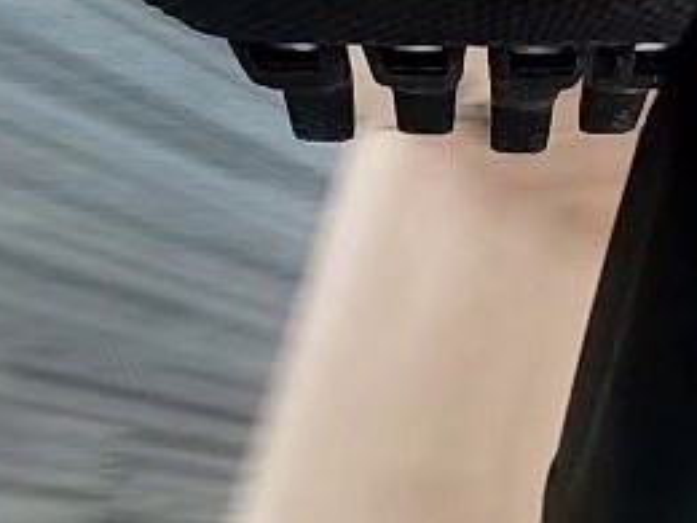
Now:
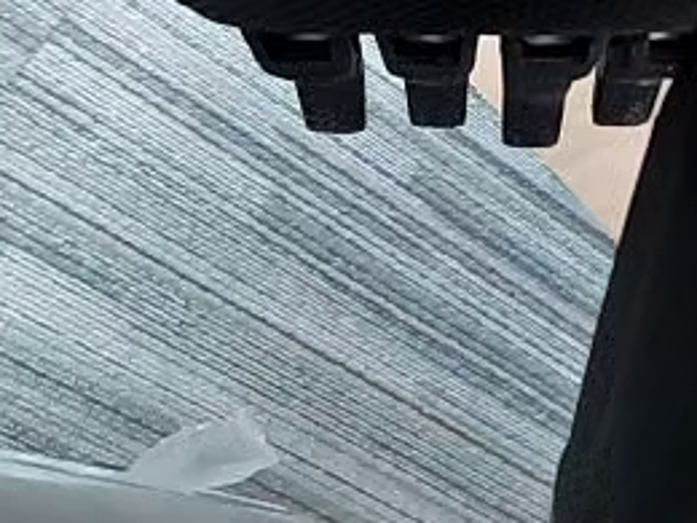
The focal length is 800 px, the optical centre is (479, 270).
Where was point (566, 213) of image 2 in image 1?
out of view
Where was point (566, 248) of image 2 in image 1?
out of view
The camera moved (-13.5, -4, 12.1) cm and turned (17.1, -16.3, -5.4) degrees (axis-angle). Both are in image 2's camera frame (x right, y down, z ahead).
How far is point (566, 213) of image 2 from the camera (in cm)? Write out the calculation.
In image 1: out of view, so can't triangulate
Depth ≈ 61.6 cm
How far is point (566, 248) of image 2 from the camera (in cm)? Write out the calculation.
In image 1: out of view, so can't triangulate
Depth ≈ 61.1 cm
